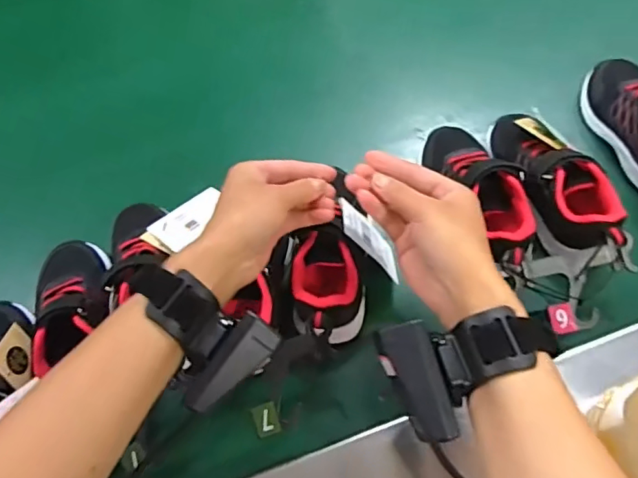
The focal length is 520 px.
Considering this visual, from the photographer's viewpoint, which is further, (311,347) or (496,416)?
(311,347)

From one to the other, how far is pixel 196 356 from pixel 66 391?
0.080 metres

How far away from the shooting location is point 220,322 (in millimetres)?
347

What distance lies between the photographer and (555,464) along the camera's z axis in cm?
29.2

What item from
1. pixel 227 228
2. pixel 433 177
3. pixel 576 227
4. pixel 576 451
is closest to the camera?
pixel 576 451

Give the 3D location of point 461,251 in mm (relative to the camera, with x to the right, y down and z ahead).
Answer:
(91, 5, 350)

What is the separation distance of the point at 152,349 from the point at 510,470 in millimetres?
206

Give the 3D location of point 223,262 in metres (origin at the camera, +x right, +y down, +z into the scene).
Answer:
(-0.065, 0.013, 0.347)

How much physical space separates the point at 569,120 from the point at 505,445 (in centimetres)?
40.1

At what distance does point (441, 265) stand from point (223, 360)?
153 millimetres

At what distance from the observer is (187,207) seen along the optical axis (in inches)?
19.42

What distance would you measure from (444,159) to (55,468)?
1.295 feet

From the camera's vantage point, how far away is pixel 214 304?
341mm

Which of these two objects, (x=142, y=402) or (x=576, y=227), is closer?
(x=142, y=402)

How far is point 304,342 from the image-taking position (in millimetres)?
428

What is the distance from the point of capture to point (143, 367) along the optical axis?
30.9 cm

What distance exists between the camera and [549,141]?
1.567 feet

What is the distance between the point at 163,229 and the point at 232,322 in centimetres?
16.1

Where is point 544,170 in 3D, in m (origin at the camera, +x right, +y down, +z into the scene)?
(0.191, -0.063, 0.457)

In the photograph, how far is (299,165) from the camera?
1.344 ft

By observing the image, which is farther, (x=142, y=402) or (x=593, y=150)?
(x=593, y=150)

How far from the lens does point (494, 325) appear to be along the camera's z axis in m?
0.325

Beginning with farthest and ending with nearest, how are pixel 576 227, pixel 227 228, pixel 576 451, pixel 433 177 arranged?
pixel 576 227 > pixel 433 177 > pixel 227 228 > pixel 576 451
